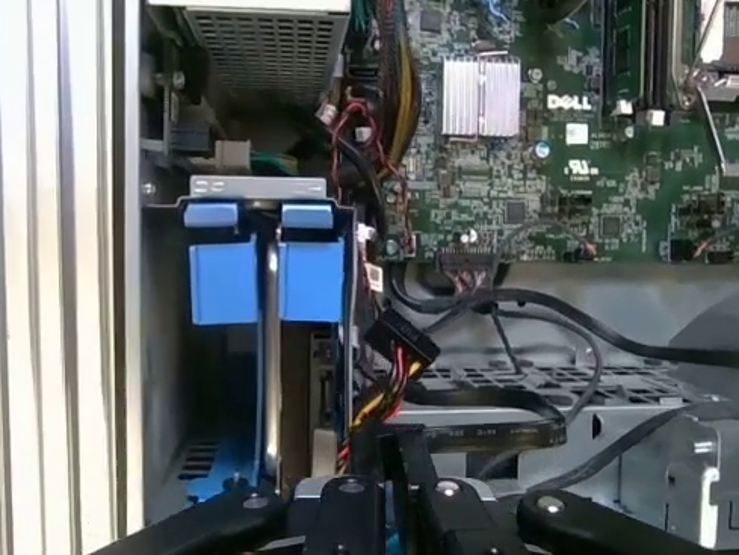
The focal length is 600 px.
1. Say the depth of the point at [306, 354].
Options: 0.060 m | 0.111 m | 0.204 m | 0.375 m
0.204 m
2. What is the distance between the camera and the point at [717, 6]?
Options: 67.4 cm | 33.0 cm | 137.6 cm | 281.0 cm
33.0 cm
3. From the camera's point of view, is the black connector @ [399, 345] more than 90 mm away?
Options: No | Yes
Yes
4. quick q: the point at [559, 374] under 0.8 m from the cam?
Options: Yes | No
Yes
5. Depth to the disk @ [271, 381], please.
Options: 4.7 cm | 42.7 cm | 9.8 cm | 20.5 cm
20.5 cm
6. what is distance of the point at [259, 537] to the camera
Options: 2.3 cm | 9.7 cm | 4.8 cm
9.7 cm
